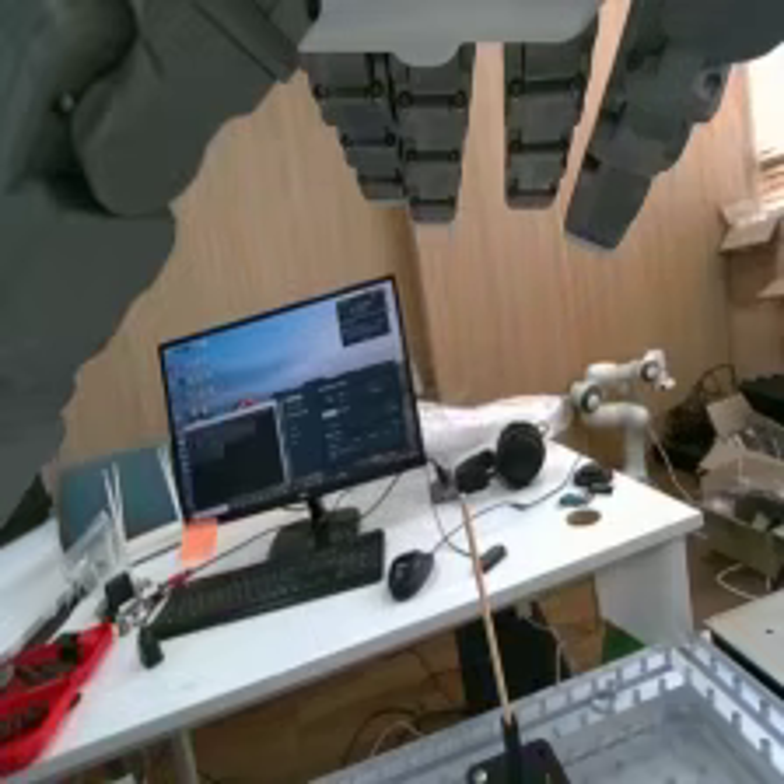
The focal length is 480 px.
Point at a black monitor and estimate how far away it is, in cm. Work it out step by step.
Position in the image: (306, 400)
Endpoints: (171, 432), (412, 389)
Apparent size = sqrt((412 - 171)**2 + (432 - 389)**2) = 245 px
Actual size ~ 53.6 cm
Distance = focal length * actual size / apparent size = 480 * 53.6 / 245 = 105.0 cm
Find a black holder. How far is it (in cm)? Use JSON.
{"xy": [533, 757], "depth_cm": 37.0}
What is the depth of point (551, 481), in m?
1.023
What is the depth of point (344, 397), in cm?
104.6
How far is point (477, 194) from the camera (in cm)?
260.4
